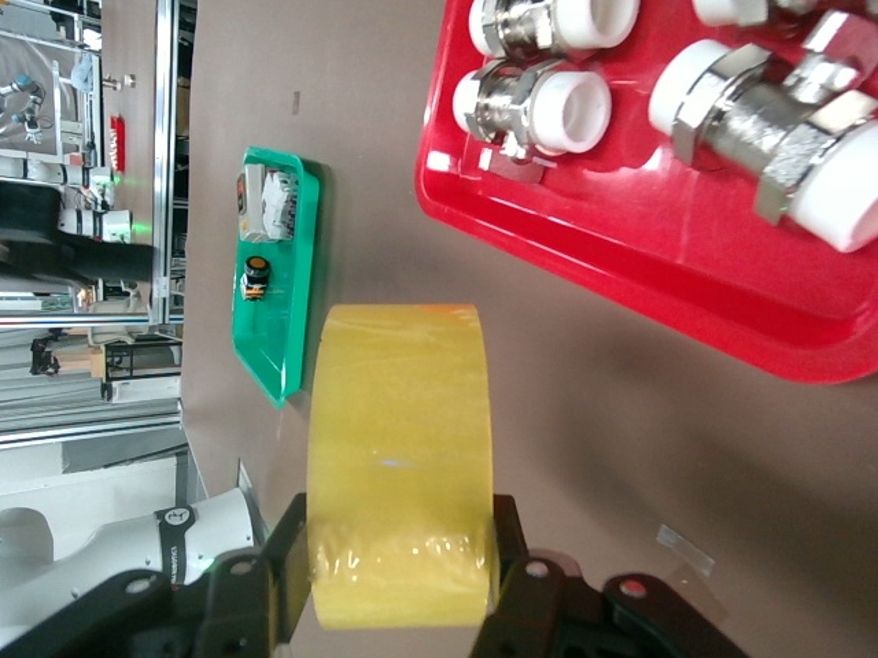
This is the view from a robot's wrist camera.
(1) Which of these is closer to the viewer: the green tray at (269, 325) or the tape at (401, 487)?
Solution: the tape
(2) I need the length of the tape at (401, 487). [inches]
Solution: approximately 3.6 in
(3) Could you tell me the width of the tape at (401, 487), in inches?
Solution: approximately 1.9 in
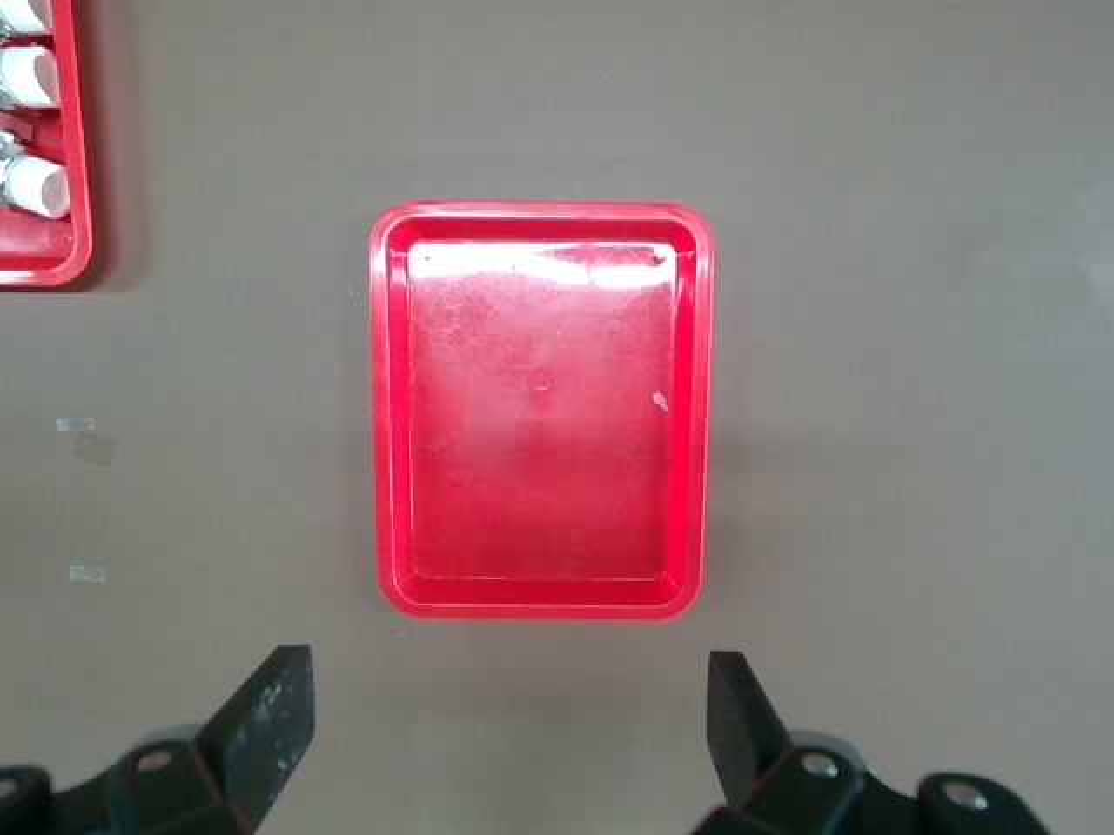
(4) Could you tell me the width of the red tray at (543, 329), in inches?
Solution: approximately 10.4 in
